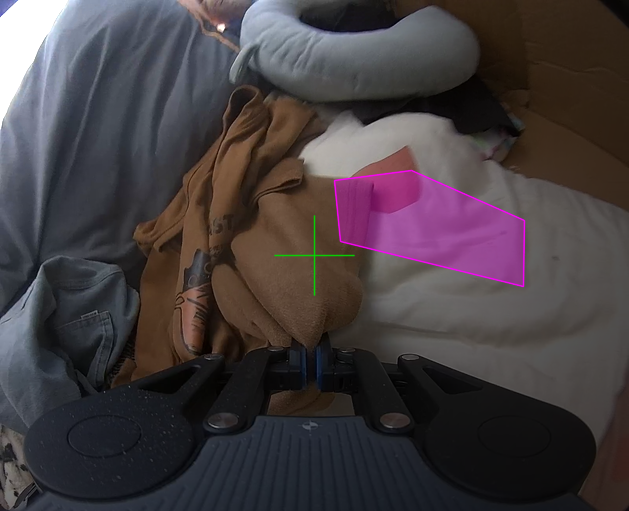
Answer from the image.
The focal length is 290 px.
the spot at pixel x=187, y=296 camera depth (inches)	9.7
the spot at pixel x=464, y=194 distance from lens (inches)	9.0
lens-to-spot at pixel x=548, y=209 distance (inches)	7.7
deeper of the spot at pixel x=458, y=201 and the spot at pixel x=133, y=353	spot at pixel x=133, y=353
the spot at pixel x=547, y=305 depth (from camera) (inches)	6.6
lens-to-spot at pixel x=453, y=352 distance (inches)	7.5
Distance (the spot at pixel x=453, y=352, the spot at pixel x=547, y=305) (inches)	3.3
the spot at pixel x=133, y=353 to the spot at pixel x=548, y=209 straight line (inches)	19.6
